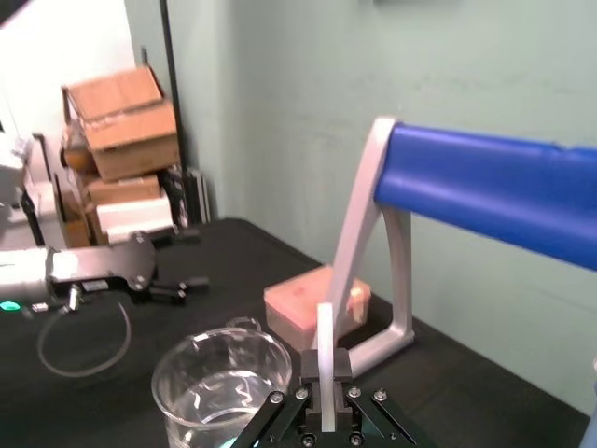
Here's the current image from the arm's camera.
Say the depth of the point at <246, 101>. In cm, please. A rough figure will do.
Maybe 125cm.
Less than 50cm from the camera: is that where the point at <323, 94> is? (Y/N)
N.
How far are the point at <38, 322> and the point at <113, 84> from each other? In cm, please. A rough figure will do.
Somewhere around 139cm.
